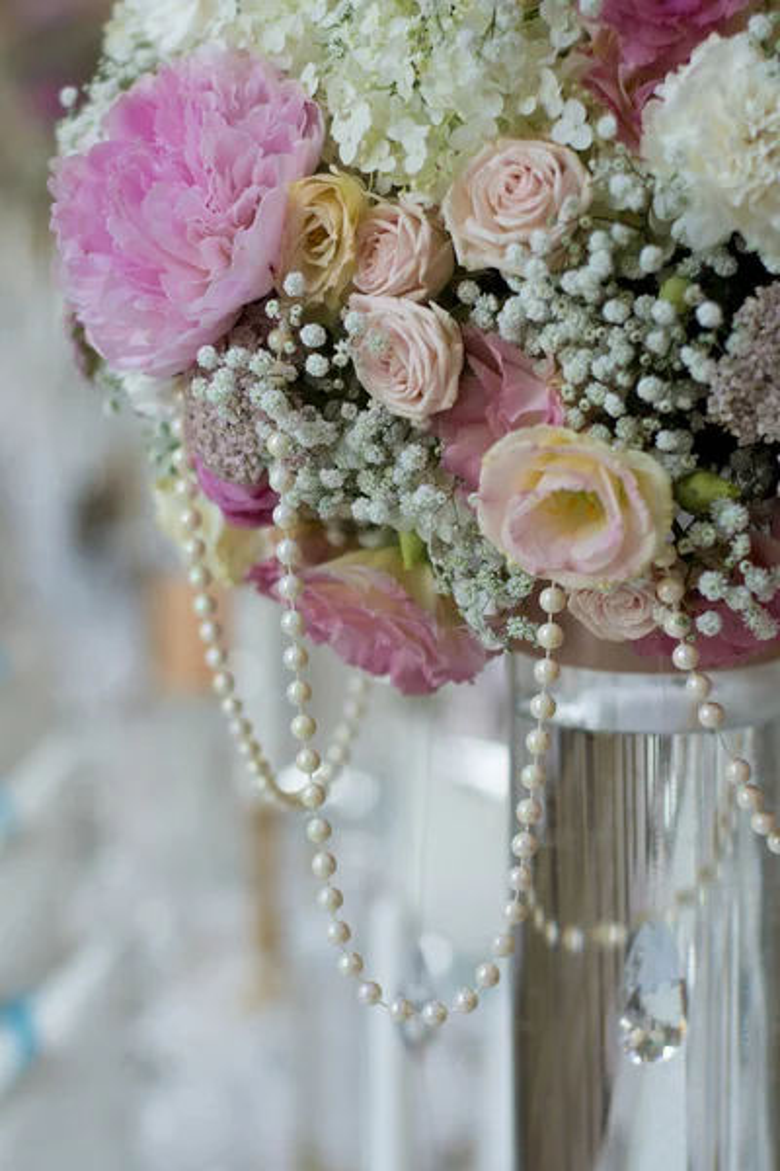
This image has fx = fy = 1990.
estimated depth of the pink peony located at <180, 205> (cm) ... 66.6
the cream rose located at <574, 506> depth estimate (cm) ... 65.0
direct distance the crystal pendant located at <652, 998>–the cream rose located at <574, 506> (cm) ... 23.9
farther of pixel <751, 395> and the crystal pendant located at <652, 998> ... crystal pendant located at <652, 998>
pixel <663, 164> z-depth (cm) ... 63.4
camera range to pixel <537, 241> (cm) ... 63.8
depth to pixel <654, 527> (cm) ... 63.4
